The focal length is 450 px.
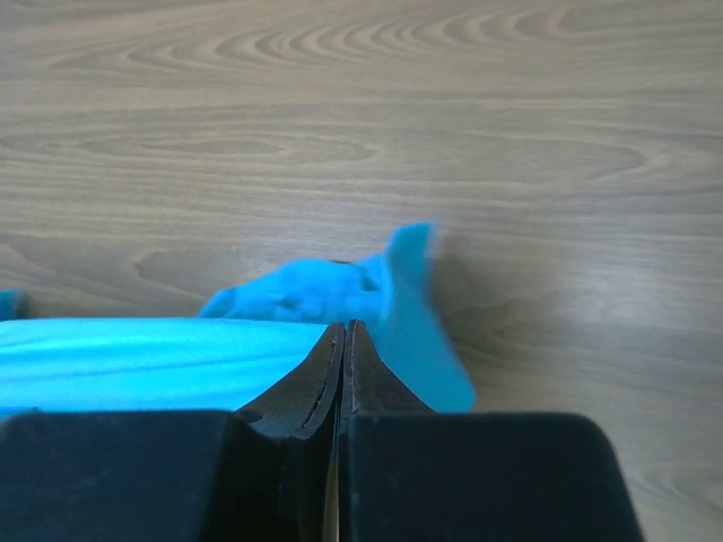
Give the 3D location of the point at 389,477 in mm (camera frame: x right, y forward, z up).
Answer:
(2, 31, -14)

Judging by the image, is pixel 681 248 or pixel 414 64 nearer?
pixel 681 248

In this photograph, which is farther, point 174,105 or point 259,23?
point 174,105

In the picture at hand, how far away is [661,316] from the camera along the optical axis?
22.2cm

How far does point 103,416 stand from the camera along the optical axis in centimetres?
3.4

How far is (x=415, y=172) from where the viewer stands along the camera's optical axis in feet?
0.890

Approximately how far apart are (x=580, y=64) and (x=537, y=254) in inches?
4.13

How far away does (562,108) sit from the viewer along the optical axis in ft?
0.793

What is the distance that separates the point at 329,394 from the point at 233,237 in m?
0.253

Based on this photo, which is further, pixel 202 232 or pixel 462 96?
pixel 202 232

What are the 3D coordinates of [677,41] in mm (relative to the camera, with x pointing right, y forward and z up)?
(158, 223, 118)

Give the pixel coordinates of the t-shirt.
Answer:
(305, 299)

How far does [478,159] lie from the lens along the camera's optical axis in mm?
258

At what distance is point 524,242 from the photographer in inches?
9.74

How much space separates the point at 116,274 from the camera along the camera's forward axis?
36.2cm

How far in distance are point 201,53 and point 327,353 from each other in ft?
1.026

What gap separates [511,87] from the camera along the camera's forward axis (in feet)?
0.826
